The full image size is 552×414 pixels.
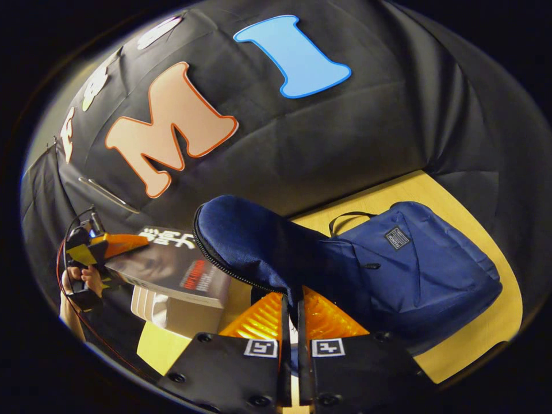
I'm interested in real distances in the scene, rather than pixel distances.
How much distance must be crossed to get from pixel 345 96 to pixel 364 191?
295 millimetres

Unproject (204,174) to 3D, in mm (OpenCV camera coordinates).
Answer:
(-196, -100, 469)

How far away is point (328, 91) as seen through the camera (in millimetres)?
306

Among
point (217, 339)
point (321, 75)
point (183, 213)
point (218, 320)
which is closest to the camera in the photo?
point (217, 339)

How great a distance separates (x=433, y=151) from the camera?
0.35 m

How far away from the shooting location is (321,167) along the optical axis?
431mm

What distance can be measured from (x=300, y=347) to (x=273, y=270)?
2.46 inches

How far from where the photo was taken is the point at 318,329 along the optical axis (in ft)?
0.27

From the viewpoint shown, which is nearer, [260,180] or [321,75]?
[321,75]

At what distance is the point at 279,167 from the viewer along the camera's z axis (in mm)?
442

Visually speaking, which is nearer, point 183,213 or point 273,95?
point 273,95

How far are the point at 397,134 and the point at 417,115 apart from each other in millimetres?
88

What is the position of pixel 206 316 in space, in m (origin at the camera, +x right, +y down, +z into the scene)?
(-0.189, 0.312, 0.371)

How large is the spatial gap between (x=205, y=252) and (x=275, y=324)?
72mm

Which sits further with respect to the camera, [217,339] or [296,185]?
[296,185]

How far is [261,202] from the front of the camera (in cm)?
51.8

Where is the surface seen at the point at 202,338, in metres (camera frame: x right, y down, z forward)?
(-0.038, 0.070, 0.061)

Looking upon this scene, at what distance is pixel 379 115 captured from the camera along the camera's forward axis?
32.4 cm

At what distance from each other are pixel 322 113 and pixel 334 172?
0.561 feet

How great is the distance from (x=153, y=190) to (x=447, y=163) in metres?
0.94

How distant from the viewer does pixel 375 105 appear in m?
0.31

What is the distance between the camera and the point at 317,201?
0.51 metres

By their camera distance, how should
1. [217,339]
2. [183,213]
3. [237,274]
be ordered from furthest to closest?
[183,213] → [237,274] → [217,339]
